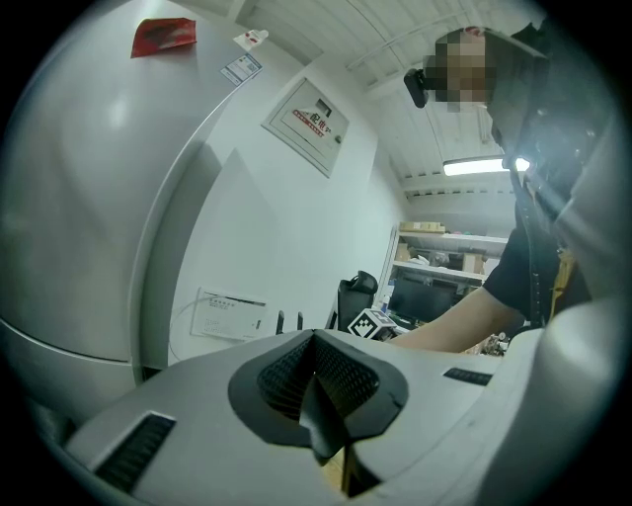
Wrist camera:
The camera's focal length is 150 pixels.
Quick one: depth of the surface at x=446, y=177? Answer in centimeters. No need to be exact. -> 165 centimeters
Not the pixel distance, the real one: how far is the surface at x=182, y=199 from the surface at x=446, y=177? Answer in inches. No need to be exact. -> 114 inches
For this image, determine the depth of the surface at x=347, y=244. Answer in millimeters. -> 1020 millimeters
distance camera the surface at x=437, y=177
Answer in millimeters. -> 1752 millimeters
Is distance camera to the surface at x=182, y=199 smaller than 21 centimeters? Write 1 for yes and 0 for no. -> 0
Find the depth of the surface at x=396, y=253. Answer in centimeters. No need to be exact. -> 188 centimeters
